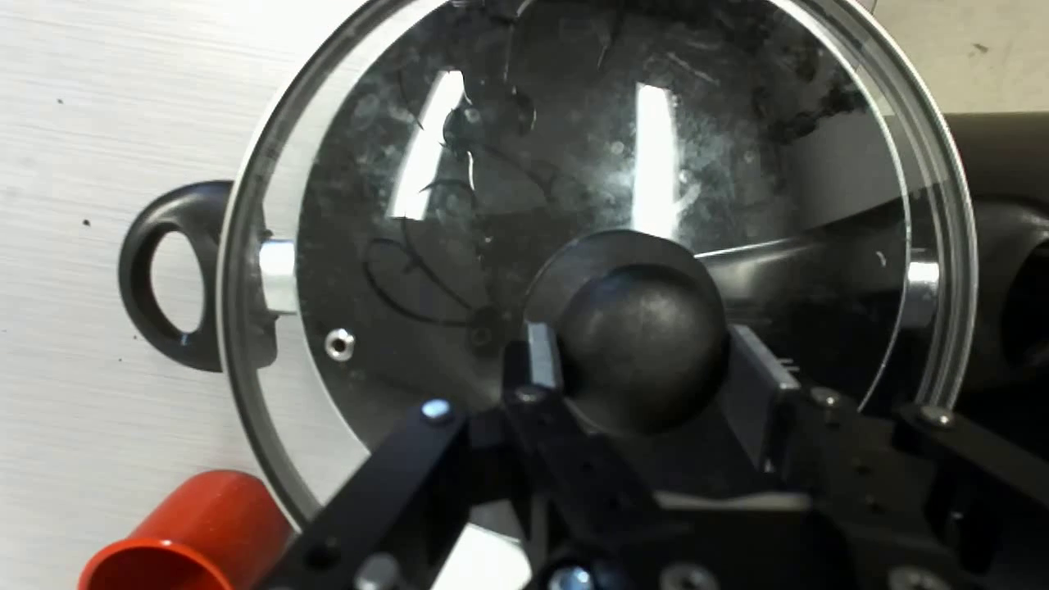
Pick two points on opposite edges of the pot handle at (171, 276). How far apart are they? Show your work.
True size ≈ 7.1 cm
Endpoints: (167, 355), (177, 188)
Apparent size = √((177 − 167)² + (355 − 188)²) = 167 px
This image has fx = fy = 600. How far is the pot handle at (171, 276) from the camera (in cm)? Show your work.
Depth = focal length × true size / apparent size = 600 × 7.1 / 167 = 25.5 cm
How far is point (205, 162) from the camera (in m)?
0.344
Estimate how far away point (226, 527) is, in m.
0.351
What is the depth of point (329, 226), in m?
0.198
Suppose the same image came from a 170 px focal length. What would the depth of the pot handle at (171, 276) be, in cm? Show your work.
Depth = focal length × true size / apparent size = 170 × 7.1 / 167 = 7.2 cm
